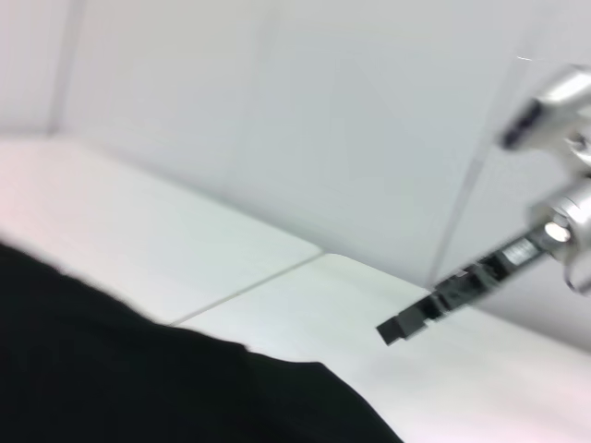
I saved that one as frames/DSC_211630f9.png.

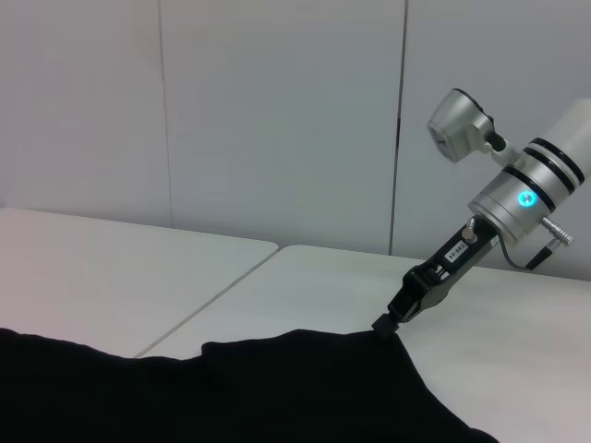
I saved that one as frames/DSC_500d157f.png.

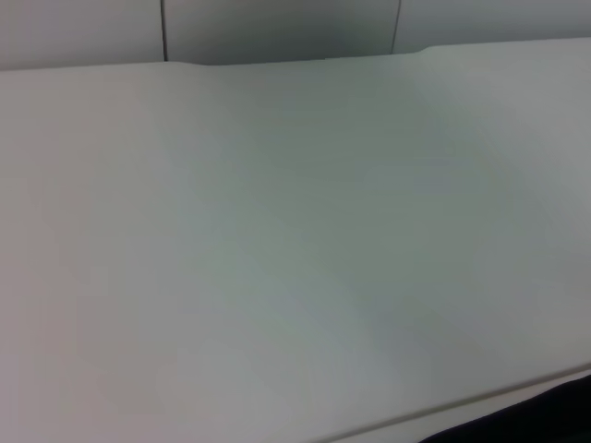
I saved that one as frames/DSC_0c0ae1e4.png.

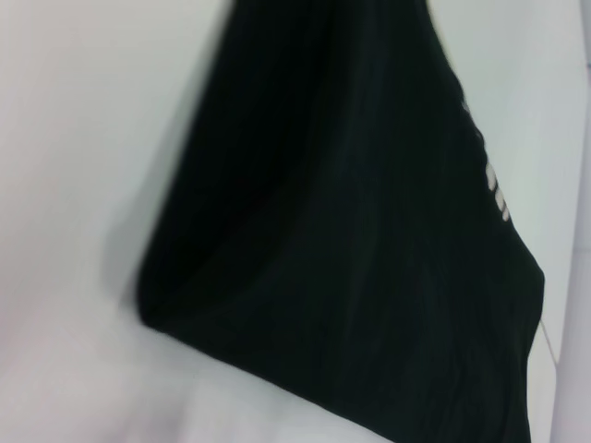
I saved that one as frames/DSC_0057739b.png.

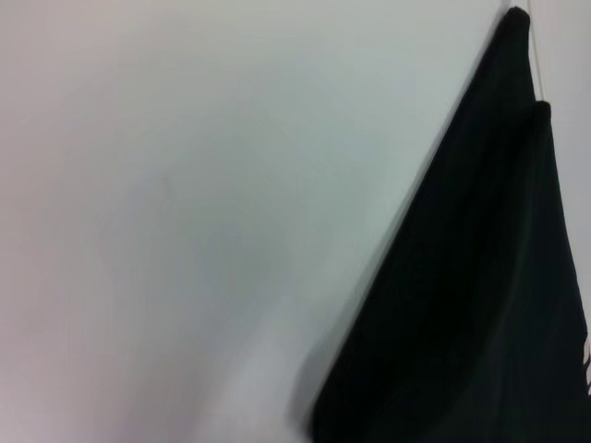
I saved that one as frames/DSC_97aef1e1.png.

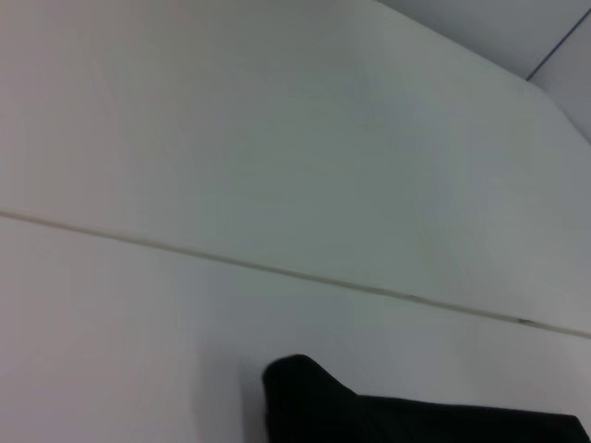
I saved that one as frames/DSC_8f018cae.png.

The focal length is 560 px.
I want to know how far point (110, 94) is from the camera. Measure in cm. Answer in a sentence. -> The depth is 33.5 cm.
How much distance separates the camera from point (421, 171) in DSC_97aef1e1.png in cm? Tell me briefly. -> Depth: 23.6 cm.
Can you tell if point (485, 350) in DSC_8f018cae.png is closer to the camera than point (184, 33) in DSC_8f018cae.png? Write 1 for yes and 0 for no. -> 1
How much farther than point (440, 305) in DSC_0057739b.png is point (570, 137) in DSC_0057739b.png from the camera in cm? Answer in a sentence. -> My estimate is 53.3 cm.
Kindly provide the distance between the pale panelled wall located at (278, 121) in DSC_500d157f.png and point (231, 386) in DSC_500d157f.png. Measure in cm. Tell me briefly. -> About 45.1 cm, straight-line.
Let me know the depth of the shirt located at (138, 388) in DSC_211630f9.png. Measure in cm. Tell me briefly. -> Somewhere near 42.8 cm.
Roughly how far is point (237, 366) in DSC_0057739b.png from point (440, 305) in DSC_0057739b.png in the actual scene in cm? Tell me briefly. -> ~21.0 cm
